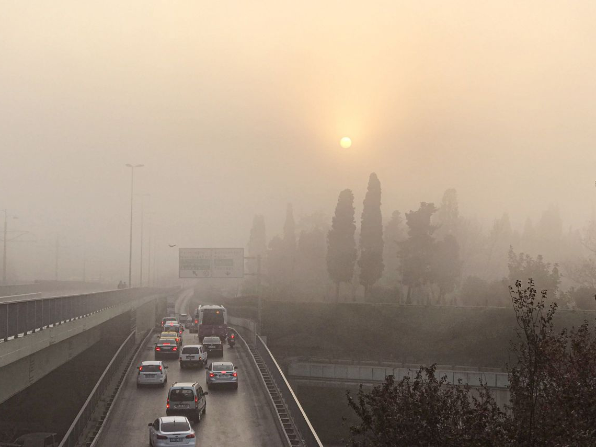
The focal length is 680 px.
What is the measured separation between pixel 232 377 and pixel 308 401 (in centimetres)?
1671

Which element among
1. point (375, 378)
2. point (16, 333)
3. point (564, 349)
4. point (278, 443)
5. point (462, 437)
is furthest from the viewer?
point (375, 378)

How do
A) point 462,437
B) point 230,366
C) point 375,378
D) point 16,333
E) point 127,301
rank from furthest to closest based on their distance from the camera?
point 127,301 > point 375,378 > point 230,366 > point 16,333 > point 462,437

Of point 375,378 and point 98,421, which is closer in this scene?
point 98,421

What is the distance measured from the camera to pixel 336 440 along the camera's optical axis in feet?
175

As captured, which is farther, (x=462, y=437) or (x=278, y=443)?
(x=278, y=443)

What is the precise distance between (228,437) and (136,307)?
52318 mm

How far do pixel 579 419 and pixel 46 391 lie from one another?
49.3 meters

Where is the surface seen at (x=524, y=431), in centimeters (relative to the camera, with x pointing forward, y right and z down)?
(1416, 477, 437)

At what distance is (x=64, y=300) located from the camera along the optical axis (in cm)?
3529

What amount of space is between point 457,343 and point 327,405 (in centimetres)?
2567

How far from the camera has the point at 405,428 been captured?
1590 cm

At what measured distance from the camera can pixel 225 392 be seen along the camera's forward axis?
39.1 metres

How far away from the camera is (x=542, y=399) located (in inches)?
658

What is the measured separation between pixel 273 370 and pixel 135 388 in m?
8.46

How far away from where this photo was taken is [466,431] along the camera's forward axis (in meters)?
14.7

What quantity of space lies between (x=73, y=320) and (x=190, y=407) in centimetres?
1026

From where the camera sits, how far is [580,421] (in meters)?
13.6

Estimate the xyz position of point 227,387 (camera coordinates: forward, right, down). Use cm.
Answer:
(3969, -411, 956)

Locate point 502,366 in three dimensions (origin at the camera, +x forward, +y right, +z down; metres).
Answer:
(65.35, 19.81, 13.85)

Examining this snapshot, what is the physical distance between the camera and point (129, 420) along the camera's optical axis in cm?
3203

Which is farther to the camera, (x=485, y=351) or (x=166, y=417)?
(x=485, y=351)

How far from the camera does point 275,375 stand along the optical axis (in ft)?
126
